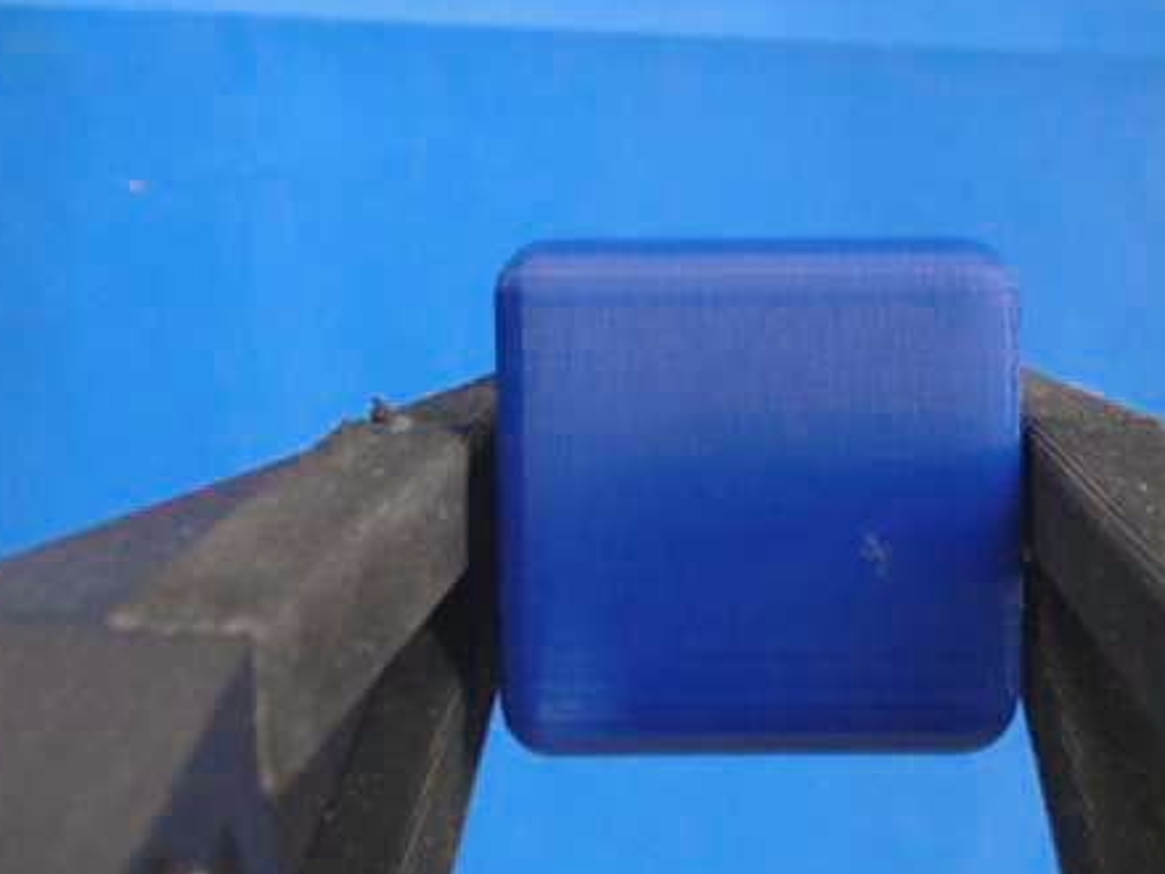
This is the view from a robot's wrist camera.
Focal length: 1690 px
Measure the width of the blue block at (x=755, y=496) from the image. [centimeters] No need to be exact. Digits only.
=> 4
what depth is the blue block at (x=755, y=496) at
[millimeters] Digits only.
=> 137
